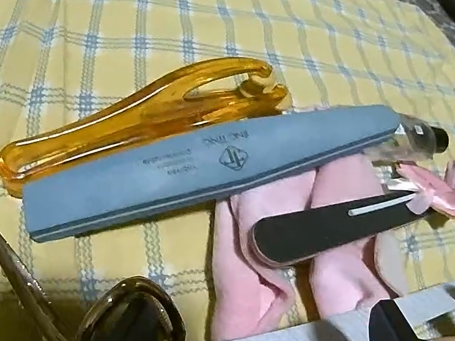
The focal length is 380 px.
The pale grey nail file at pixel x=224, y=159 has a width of 3 centimetres.
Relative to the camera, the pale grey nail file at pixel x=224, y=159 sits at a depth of 15 centimetres.
